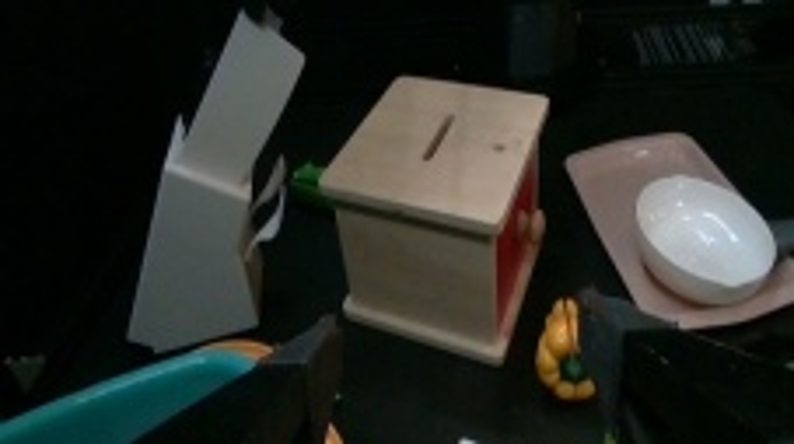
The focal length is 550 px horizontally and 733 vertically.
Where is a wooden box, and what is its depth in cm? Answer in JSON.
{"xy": [438, 211], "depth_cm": 35.2}
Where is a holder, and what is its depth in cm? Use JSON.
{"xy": [201, 260], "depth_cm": 39.2}
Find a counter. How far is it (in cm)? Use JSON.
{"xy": [589, 110], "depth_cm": 61.1}
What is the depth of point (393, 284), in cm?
40.8
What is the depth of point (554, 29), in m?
0.604
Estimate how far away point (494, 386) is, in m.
0.388
